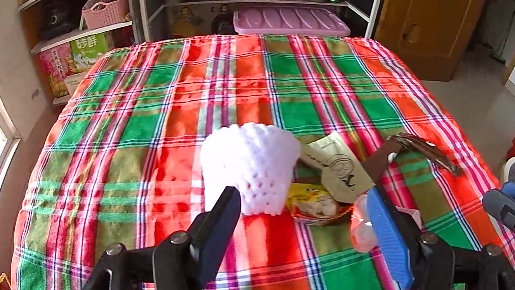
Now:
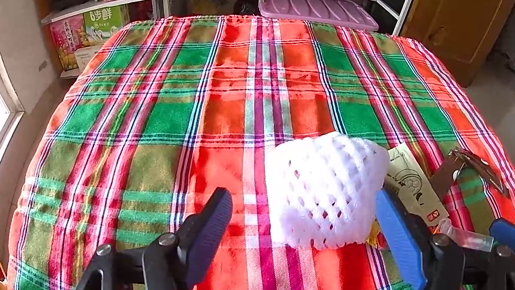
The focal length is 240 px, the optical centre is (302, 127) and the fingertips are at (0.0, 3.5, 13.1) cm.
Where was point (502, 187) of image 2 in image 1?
[454, 167]
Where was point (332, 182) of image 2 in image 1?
[241, 162]
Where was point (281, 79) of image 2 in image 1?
[231, 88]
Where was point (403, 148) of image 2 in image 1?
[335, 136]
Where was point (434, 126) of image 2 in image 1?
[376, 115]
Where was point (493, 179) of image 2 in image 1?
[441, 159]
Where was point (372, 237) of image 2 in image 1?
[295, 212]
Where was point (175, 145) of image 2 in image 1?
[144, 147]
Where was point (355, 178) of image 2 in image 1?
[257, 155]
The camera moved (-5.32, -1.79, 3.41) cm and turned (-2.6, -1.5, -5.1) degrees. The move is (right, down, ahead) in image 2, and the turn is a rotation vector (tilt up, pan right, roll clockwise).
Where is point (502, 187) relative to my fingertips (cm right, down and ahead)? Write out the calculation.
Match in image 1: (454, 167)
Lens distortion: too large to triangulate
Estimated depth: about 19.2 cm
Right of the camera: about 22.5 cm
Down from the camera: about 6.7 cm
From the fingertips = (right, down, depth) - fingertips = (22.5, 6.7, 19.2) - (0.0, 3.5, 13.1) = (22.5, 3.2, 6.1) cm
If I closed now, would that point be between the fingertips? no
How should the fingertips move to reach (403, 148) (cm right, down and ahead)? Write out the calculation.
Match in image 1: (335, 136)
Lens distortion: too large to triangulate
Estimated depth: about 20.3 cm
Right of the camera: about 9.1 cm
Down from the camera: about 1.9 cm
From the fingertips = (right, down, depth) - fingertips = (9.1, 1.9, 20.3) - (0.0, 3.5, 13.1) = (9.1, -1.6, 7.2) cm
If I closed now, would that point be between the fingertips? no
